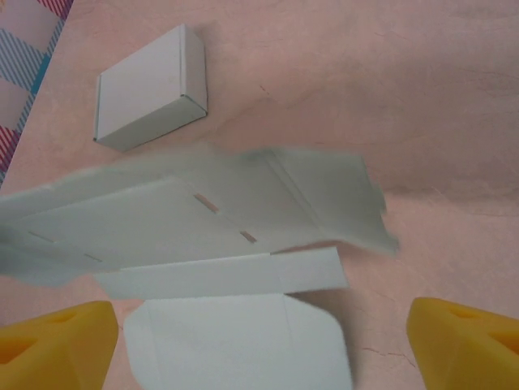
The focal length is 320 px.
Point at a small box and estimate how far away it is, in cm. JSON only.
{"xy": [152, 93], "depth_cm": 36.4}
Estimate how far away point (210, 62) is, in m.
0.391
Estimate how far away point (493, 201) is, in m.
0.218
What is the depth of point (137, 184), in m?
0.162
